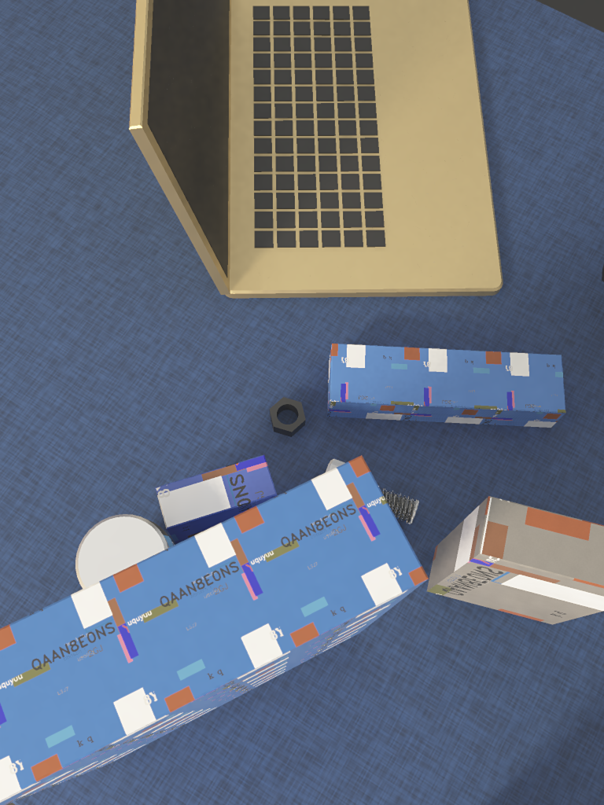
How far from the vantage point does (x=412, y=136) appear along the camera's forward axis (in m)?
0.73

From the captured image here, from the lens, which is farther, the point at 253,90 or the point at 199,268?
the point at 253,90

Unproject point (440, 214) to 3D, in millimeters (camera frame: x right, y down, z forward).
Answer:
(119, -163, 702)

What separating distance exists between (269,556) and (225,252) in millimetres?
395

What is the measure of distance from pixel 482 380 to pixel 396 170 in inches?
8.49

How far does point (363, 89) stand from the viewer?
74.5cm

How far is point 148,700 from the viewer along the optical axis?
0.979ft

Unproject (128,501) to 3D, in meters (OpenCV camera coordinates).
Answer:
(-0.132, 0.076, 0.621)

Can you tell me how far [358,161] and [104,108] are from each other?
0.782ft

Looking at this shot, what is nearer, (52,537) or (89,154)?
(52,537)

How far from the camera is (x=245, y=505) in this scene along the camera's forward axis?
54.0cm

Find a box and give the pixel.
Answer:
(522, 562)

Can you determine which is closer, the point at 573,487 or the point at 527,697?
the point at 527,697

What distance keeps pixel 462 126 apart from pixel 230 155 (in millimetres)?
211

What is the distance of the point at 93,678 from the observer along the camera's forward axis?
0.30 metres

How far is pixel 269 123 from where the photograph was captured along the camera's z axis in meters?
0.73

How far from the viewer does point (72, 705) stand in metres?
0.30

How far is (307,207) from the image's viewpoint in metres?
0.70
